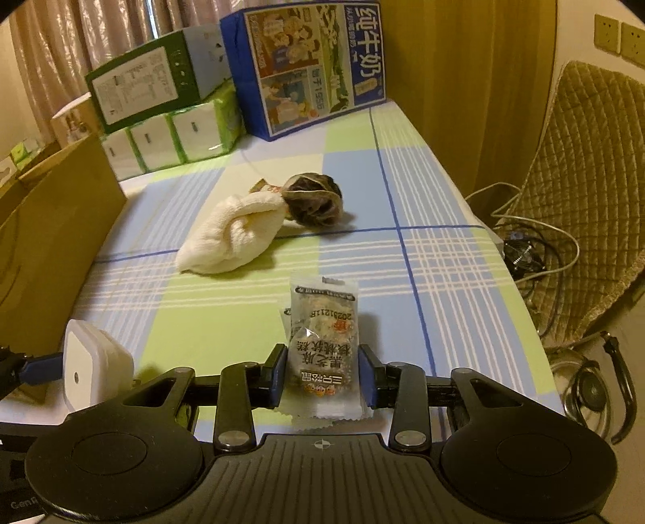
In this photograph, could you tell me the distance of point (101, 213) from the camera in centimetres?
32.6

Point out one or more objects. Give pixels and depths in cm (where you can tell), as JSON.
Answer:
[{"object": "rolled white towel", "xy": [230, 238], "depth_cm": 23.9}, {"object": "quilted chair", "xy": [581, 194]}, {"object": "blue milk carton box", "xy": [311, 65], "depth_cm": 39.8}, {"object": "clear snack packet", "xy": [325, 343]}]

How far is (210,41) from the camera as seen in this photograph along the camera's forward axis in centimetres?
36.4

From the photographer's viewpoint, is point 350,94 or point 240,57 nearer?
point 240,57

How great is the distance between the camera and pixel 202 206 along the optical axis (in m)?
0.347

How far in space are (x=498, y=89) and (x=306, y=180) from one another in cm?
64.3

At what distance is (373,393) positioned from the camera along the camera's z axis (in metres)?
0.095

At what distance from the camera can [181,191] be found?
0.380 metres

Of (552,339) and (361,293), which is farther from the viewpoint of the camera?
(552,339)

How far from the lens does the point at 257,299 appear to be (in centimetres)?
24.1

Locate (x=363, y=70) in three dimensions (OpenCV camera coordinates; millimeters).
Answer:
(76, -384, 458)

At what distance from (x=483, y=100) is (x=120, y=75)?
759 mm

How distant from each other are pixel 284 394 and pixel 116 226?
0.375 meters

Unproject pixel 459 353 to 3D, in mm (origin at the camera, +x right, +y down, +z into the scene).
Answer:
(94, 51, 188)

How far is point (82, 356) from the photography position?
131 mm

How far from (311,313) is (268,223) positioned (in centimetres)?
13.7

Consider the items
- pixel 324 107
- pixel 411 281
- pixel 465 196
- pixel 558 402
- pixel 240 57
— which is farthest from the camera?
pixel 465 196

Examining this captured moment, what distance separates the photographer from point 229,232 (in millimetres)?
237
